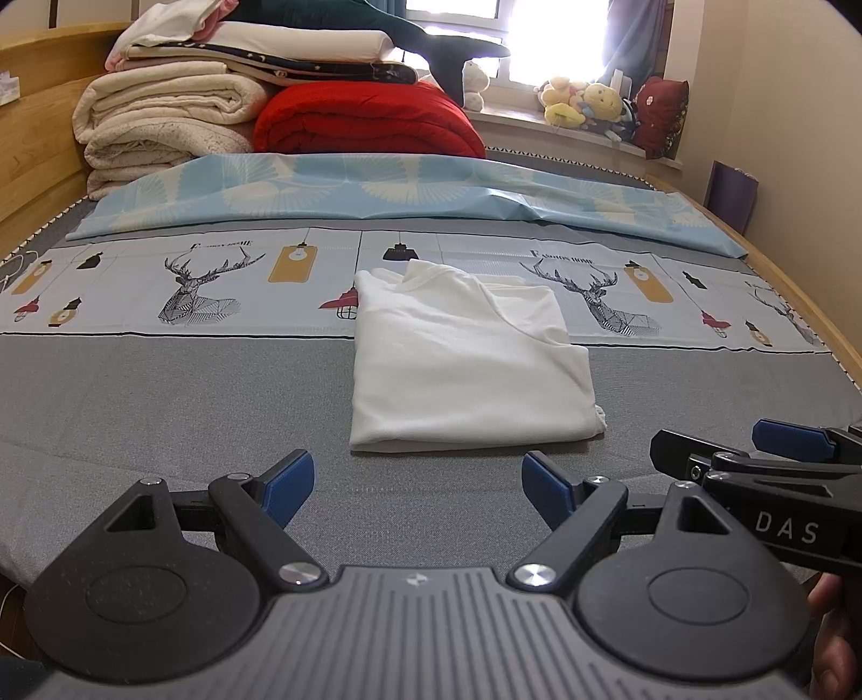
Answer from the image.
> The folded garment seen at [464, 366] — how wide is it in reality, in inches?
Somewhere near 9.1 in.
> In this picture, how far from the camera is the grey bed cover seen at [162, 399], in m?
0.363 m, roughly.
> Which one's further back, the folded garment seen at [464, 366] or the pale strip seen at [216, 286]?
The pale strip is the more distant one.
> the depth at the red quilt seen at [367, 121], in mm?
It's roughly 805 mm from the lens.
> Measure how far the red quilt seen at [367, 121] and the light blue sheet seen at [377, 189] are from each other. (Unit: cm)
Approximately 18.7 cm.
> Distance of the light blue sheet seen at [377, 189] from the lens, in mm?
The light blue sheet seen at [377, 189] sits about 803 mm away.
